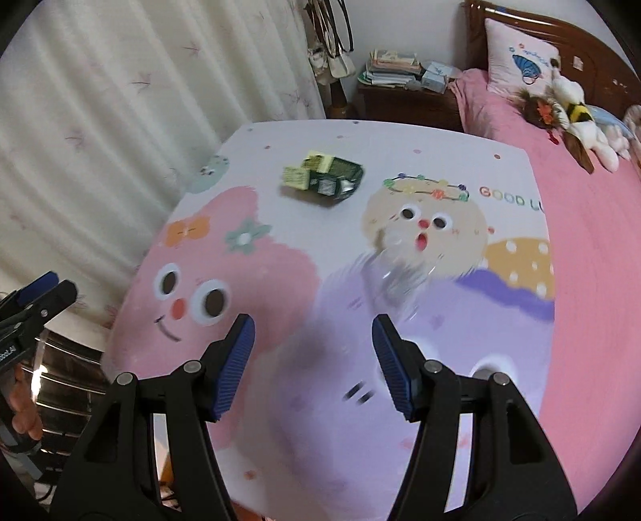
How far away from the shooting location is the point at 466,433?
16.8cm

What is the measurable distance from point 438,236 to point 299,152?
0.299m

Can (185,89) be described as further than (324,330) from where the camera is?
Yes

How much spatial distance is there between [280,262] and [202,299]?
13.0cm

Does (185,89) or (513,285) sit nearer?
(513,285)

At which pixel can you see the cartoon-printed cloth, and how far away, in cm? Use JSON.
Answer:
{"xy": [281, 401], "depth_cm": 23.7}

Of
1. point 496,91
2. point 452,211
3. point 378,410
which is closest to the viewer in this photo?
point 378,410

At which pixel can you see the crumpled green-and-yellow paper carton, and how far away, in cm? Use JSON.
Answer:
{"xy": [323, 178], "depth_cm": 31.5}

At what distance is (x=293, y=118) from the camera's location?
2.780 ft

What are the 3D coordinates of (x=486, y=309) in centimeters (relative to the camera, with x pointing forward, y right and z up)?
(22.8, 19.4, -6.7)

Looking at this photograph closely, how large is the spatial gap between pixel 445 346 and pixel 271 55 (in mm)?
910

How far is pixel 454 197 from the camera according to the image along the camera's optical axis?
1.025ft

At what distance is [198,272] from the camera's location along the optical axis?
35.7 centimetres

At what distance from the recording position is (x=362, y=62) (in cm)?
100.0

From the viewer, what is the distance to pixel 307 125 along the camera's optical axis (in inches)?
19.45

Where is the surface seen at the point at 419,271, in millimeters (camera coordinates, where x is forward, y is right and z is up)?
(274, 121, -24)

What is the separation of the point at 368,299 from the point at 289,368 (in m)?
0.119

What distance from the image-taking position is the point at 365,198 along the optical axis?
1.143 feet

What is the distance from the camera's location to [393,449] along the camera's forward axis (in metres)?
0.186
